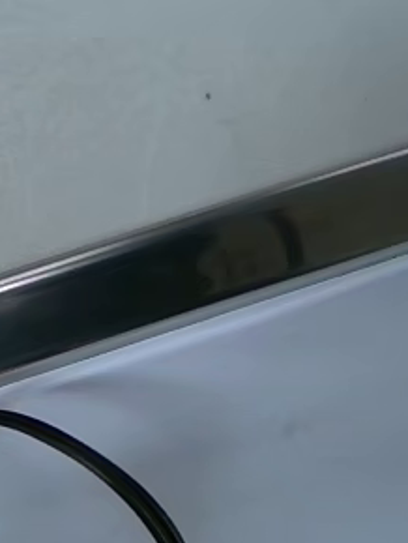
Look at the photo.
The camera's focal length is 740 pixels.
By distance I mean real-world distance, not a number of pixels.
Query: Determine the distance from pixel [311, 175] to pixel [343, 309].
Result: 2.4 cm.
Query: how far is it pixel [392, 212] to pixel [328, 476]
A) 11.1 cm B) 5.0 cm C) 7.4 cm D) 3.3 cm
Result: B)
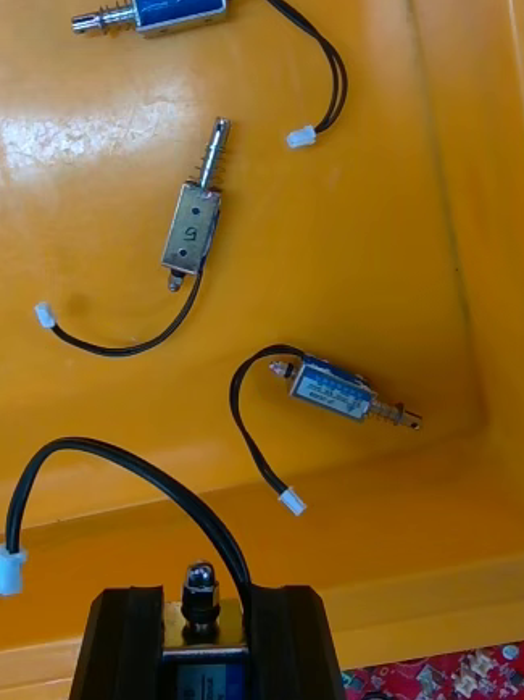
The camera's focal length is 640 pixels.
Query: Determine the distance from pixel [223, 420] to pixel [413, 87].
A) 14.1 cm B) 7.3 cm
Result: A)
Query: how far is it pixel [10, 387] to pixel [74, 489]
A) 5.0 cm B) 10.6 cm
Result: A)
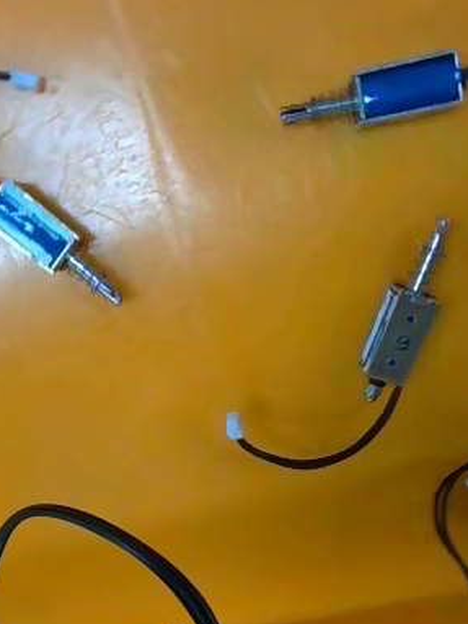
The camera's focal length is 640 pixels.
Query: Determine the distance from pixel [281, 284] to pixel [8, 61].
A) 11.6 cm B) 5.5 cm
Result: A)
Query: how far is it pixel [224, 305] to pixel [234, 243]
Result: 2.1 cm.
